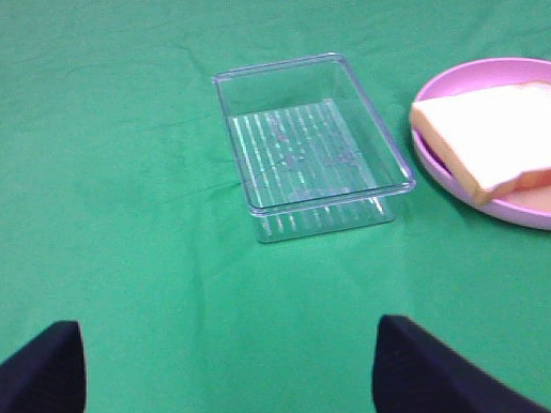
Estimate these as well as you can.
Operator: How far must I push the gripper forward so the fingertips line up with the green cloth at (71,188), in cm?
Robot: 38.1 cm
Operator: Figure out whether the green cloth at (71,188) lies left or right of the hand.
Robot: Left
